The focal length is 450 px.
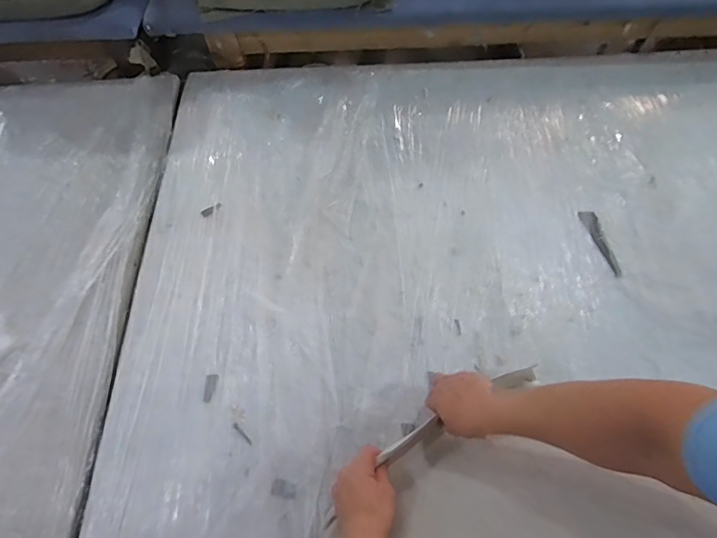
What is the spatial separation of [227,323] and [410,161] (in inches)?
21.33

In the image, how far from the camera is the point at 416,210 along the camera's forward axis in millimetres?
974

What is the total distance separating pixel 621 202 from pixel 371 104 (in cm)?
61.2

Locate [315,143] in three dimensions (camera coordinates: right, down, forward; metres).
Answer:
(-0.101, -0.297, 1.062)

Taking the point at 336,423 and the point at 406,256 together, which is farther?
the point at 406,256

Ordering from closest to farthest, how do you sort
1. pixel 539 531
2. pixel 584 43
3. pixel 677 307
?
pixel 539 531, pixel 677 307, pixel 584 43

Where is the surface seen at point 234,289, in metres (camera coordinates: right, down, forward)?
(-0.248, 0.041, 0.897)

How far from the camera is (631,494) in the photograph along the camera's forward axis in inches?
19.18

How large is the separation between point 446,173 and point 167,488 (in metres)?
0.828

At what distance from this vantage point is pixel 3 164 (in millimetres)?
1075

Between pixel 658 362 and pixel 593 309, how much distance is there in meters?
0.134

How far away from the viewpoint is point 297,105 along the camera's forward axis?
1125mm

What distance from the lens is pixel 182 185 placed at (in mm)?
1032

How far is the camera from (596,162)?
1.008 m

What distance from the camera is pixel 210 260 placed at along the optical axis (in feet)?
3.067

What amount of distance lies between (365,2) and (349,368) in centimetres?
85.5

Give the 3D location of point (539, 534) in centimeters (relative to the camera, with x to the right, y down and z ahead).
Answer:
(20.1, 29.6, 49.9)

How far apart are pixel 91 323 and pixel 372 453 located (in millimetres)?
611

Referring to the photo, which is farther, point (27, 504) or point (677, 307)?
point (677, 307)

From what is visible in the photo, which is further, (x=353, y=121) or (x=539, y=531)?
(x=353, y=121)

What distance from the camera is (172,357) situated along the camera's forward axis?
841mm

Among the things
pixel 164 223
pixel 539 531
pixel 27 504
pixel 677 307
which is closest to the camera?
pixel 539 531

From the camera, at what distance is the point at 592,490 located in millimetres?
514
